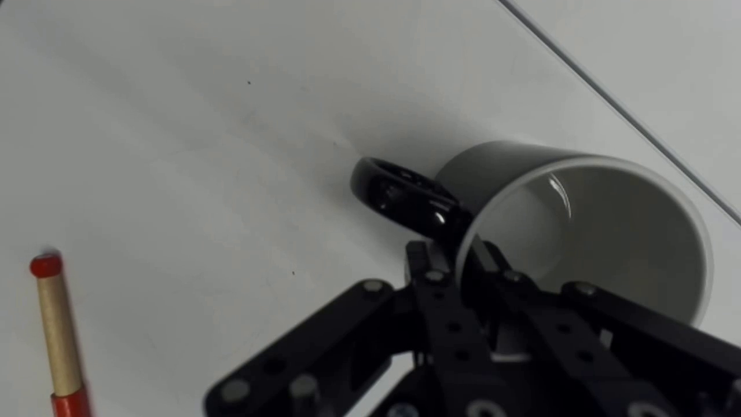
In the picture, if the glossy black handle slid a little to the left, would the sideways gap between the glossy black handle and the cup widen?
Yes.

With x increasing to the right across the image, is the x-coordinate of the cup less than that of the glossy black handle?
No.

